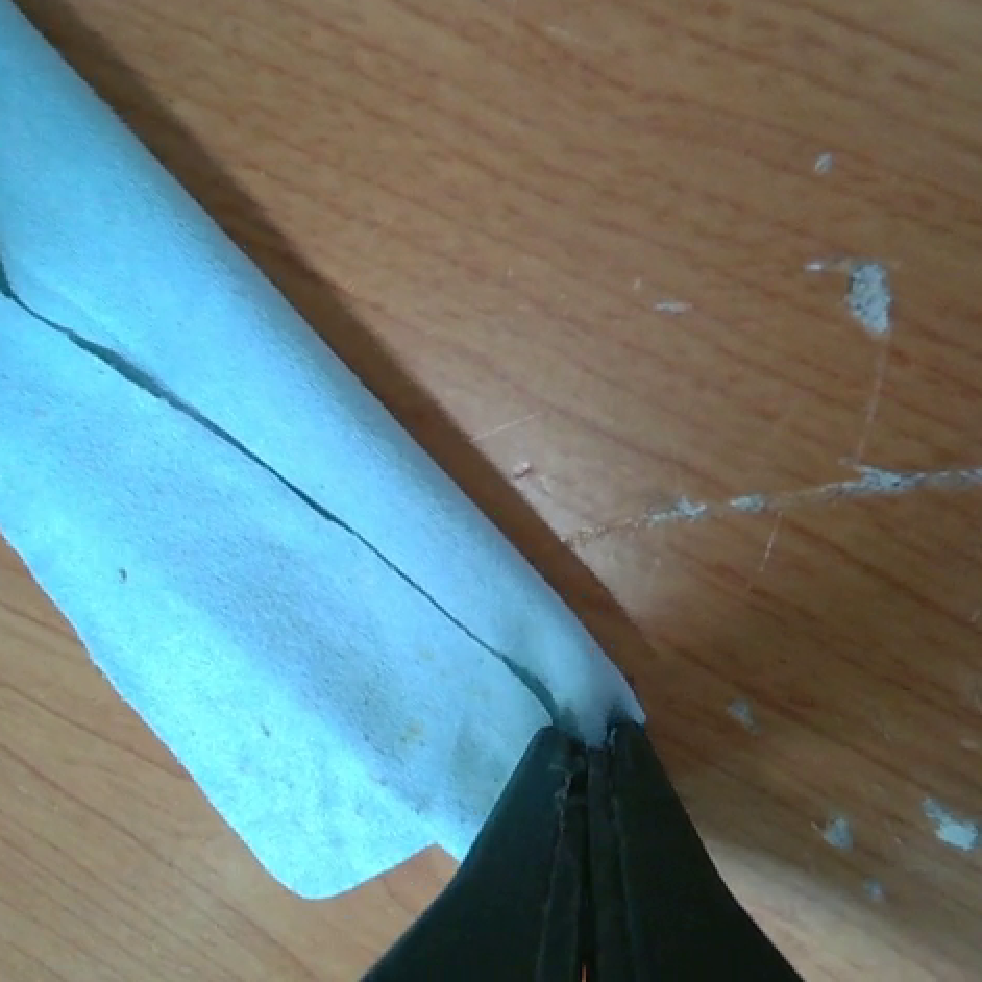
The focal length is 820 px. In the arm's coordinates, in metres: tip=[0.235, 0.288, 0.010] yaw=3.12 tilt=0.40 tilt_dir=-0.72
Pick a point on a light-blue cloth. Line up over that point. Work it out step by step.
Light-blue cloth: at (349, 657)
Going straight down, the gripper lands at: (594, 746)
Error right in the picture ≈ -0.030 m
Error up in the picture ≈ 0.009 m
Picture right, in the arm's axes = (cos(yaw), sin(yaw)) = (cos(3.12), sin(3.12)) = (-1.000, 0.022)
Picture up, in the arm's axes = (-sin(yaw), cos(yaw)) = (-0.022, -1.000)
Move = error right × picture right + error up × picture up = -0.030 × (-1.000, 0.022) + 0.009 × (-0.022, -1.000) = (0.030, -0.010) m
Goal = tip + move = (0.235, 0.288) + (0.030, -0.010) = (0.265, 0.278) m
Length of the move = √(0.030² + (-0.010)²) = 0.032 m
Lined up to begin with (within 0.02 m)? 0.032 ≥ 0.02, so no
